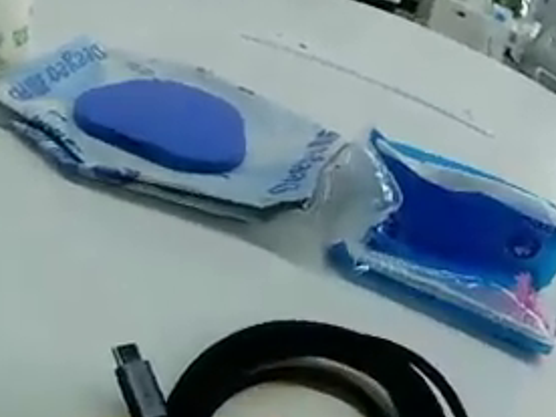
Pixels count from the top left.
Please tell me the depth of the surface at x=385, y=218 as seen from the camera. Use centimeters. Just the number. 19.2
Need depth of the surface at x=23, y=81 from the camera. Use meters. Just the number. 0.229
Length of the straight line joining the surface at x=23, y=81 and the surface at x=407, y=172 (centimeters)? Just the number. 23.3
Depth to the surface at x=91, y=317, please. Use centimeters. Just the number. 13.8
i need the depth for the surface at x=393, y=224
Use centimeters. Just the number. 19.9
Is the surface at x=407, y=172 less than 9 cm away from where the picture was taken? Nope
